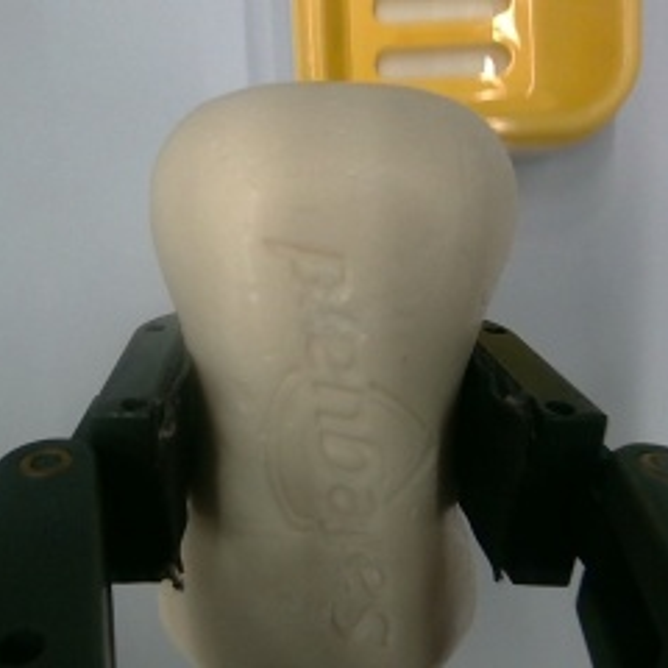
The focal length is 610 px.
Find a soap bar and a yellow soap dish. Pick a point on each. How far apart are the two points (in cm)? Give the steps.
Soap bar: pixel (335, 190), depth ≈ 6.3 cm
Yellow soap dish: pixel (530, 59), depth ≈ 18.8 cm
Offset in the image plane ≈ 10.5 cm
Depth offset = 18.8 - 6.3 = 12.5 cm
Total distance = √(offset in the image plane² + depth offset²) = √(10.5² + 12.5²) = 16.3 cm
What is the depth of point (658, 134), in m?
0.202
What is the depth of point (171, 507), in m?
0.073
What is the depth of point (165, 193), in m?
0.073
